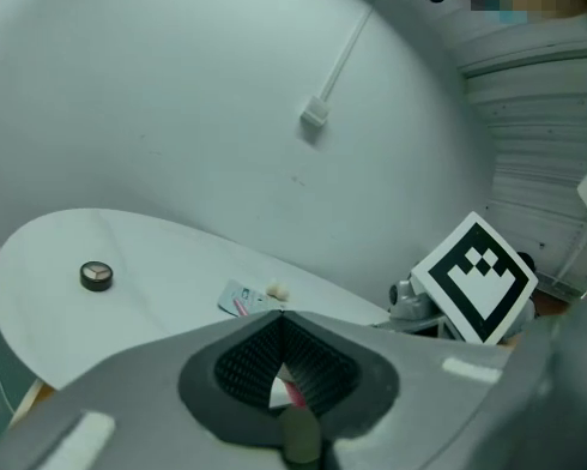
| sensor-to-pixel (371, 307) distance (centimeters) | 68.9 |
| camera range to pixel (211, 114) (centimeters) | 49.2 |
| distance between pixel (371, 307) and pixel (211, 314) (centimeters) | 64.2 |
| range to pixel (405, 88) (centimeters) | 69.2 |
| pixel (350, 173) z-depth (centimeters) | 72.1 |
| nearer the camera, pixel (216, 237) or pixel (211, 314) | pixel (211, 314) |
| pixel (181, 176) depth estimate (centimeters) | 52.0 |
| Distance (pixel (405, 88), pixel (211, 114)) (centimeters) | 95.7 |
